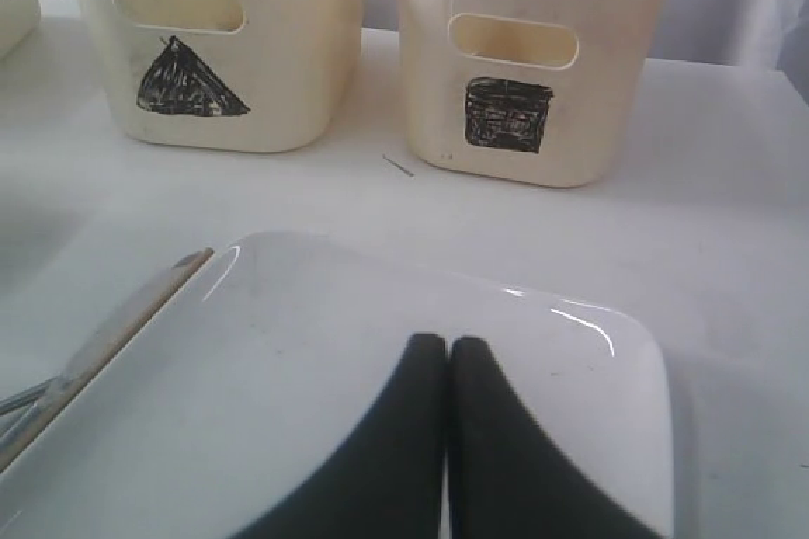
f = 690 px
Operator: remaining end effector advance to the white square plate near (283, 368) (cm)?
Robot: 21.0
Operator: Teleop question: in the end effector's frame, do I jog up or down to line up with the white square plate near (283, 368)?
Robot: down
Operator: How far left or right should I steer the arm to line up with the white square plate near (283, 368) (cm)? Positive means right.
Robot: -8.4
